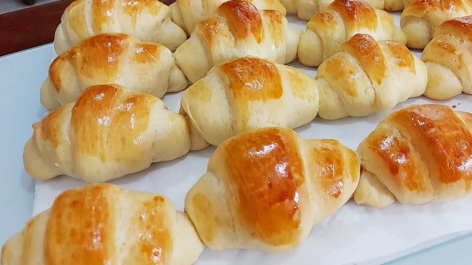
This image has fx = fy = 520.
The golden brown bread roll near (105, 231) and the glazed bread roll near (106, 135): distance in centimetres? Return JSON.
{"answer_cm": 7.3}
Who is nearer to the camera, the golden brown bread roll near (105, 231) or the glazed bread roll near (106, 135)? Return JSON.
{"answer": "golden brown bread roll"}
Find the depth of the point at (350, 76). I need it in centimetres. Return JSON.
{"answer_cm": 36.4}
